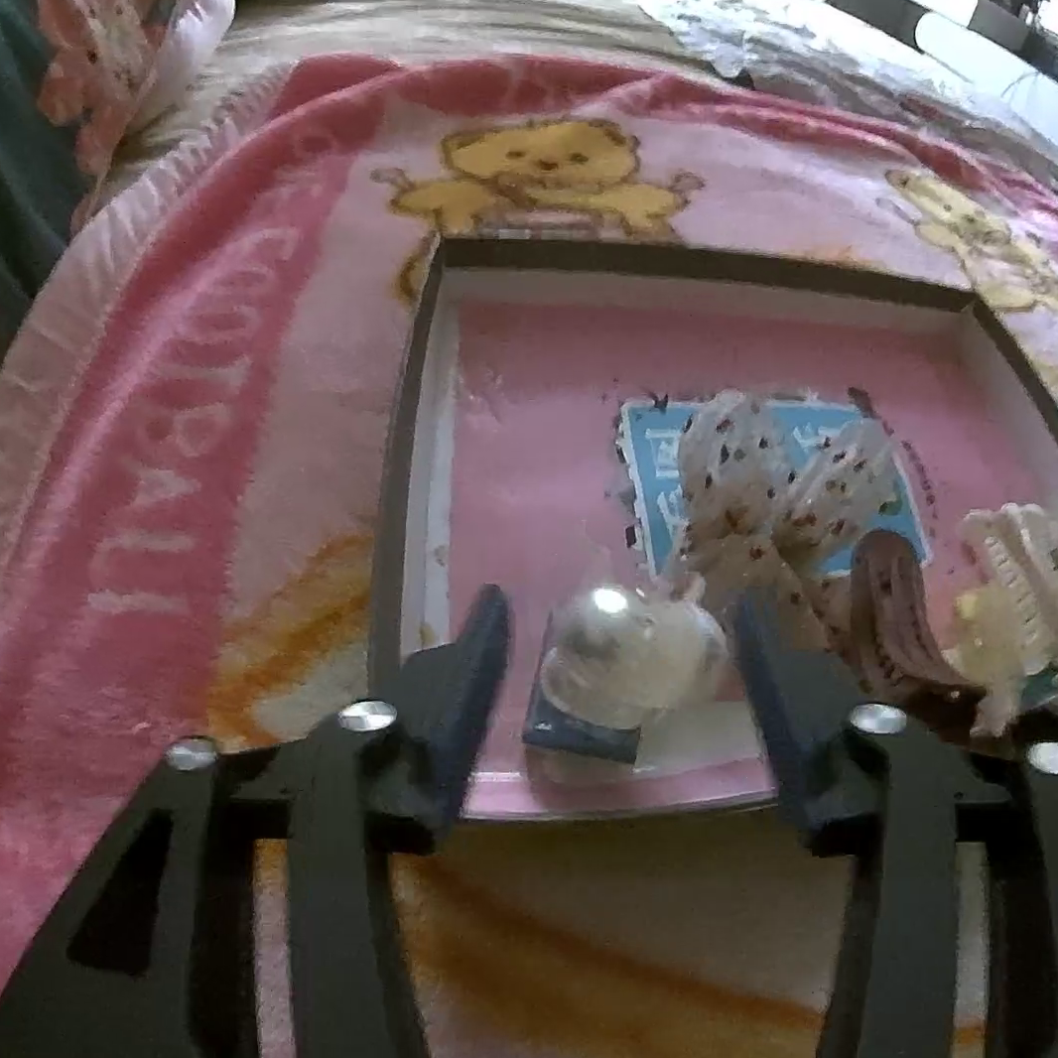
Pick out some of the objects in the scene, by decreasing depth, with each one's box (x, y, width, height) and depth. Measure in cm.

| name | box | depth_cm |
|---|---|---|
| blue patterned card | [619, 399, 313, 175] | 24.2 |
| dark blue small box | [522, 681, 118, 83] | 14.7 |

